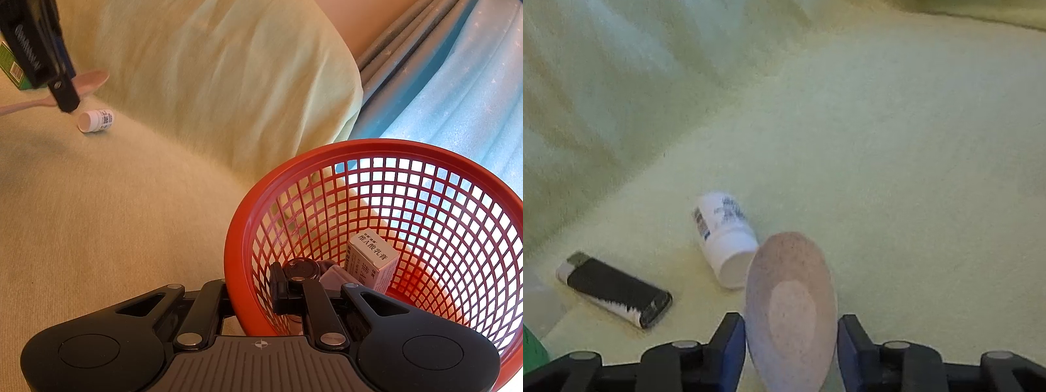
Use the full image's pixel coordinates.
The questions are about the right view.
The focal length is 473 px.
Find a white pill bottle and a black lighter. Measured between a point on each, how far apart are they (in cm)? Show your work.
White pill bottle: at (725, 241), depth ≈ 20.5 cm
Black lighter: at (614, 291), depth ≈ 20.7 cm
Difference across the image ≈ 5.9 cm
Depth difference = 20.7 − 20.5 = 0.2 cm
Straight-line distance = √(difference across the image² + depth difference²) = √(5.9² + 0.2²) = 5.9 cm
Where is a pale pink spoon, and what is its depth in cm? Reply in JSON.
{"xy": [790, 287], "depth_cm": 14.7}
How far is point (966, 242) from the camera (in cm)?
19.2
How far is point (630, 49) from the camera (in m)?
0.285
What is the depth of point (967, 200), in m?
0.211
